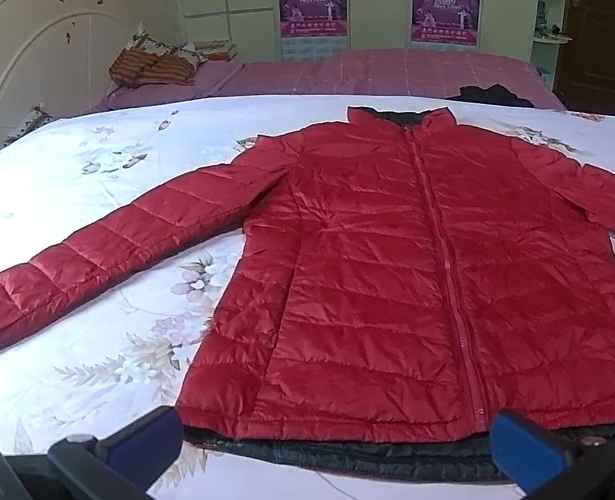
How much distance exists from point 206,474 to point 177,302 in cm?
19.2

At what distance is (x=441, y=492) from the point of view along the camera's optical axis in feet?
0.884

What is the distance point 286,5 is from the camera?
244.5cm

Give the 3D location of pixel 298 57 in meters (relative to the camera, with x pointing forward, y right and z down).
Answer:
(2.626, -0.065, -1.133)

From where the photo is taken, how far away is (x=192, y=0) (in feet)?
8.047

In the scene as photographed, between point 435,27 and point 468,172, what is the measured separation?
2200 mm

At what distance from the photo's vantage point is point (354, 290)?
1.401ft

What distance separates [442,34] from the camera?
7.979ft

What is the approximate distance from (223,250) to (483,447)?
13.24 inches

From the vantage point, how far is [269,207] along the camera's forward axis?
0.559 m

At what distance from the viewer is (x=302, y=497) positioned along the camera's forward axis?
0.277 m

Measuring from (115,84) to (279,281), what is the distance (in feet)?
5.795

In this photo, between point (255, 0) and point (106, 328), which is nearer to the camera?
point (106, 328)

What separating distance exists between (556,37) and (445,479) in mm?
3067

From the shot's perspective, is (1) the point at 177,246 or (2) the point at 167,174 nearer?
(1) the point at 177,246

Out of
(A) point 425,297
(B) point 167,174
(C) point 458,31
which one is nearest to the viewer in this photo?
(A) point 425,297

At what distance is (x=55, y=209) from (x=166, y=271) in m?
0.283

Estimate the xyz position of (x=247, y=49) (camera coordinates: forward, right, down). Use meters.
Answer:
(2.623, -0.365, -1.194)

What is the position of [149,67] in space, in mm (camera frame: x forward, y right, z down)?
(1877, -693, -804)

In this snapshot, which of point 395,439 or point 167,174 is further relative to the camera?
point 167,174

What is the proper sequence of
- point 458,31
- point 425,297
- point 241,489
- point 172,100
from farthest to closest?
point 458,31
point 172,100
point 425,297
point 241,489

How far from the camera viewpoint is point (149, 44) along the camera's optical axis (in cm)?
195.0

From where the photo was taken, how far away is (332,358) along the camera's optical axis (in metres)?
0.358
